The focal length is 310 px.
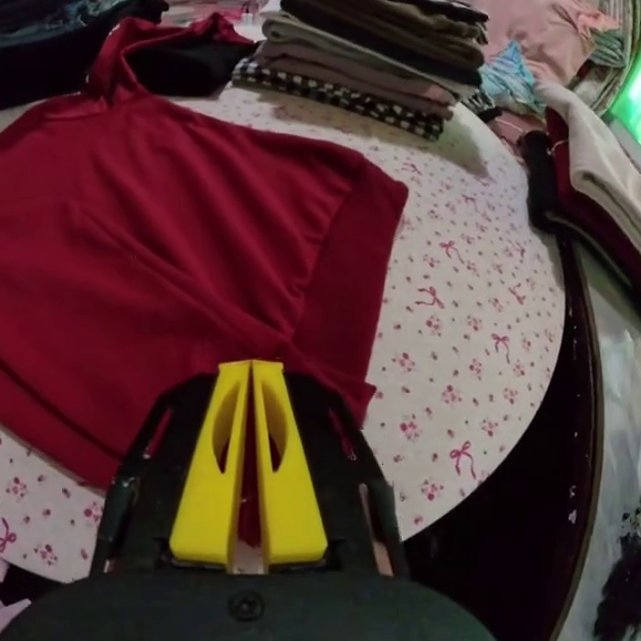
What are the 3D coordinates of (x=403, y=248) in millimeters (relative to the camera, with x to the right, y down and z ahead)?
(101, -87, 374)

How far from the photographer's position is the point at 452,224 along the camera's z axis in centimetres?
42.9

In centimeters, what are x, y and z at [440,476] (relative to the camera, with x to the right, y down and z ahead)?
(11.6, 13.5, 25.5)

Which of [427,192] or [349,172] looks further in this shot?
[427,192]

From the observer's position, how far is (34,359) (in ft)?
0.643

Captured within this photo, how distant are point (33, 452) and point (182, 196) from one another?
1.031 ft

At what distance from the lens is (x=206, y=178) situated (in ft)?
1.130

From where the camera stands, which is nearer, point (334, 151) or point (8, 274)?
point (8, 274)

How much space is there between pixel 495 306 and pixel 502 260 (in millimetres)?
95

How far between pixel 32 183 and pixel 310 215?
40.1 centimetres

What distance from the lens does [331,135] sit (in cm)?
47.4

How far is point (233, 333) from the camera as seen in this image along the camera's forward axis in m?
0.245

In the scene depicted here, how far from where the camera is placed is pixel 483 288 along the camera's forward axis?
1.252ft

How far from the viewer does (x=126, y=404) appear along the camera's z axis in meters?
0.204

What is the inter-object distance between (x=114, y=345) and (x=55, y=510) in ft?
0.507

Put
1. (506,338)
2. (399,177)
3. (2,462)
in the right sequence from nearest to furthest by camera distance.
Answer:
(2,462), (506,338), (399,177)

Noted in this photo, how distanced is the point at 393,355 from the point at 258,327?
133 millimetres

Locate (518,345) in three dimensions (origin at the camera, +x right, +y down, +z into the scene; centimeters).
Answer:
(24.9, 2.2, 35.5)

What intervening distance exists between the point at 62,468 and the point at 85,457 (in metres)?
0.032

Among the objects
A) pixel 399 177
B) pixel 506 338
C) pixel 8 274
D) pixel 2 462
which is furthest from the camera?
pixel 399 177

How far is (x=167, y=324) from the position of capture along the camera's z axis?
242 millimetres

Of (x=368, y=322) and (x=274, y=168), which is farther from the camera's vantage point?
(x=274, y=168)

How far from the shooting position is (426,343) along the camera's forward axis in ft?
1.038
